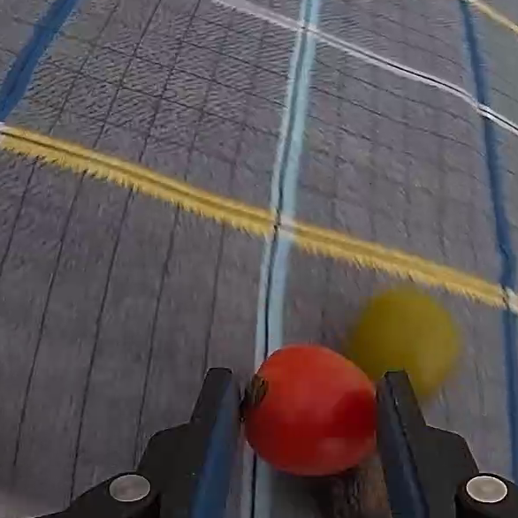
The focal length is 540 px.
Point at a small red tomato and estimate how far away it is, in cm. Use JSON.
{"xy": [309, 405], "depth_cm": 11.4}
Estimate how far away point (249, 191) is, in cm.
19.0
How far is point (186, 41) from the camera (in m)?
0.21
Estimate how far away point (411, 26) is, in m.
0.28
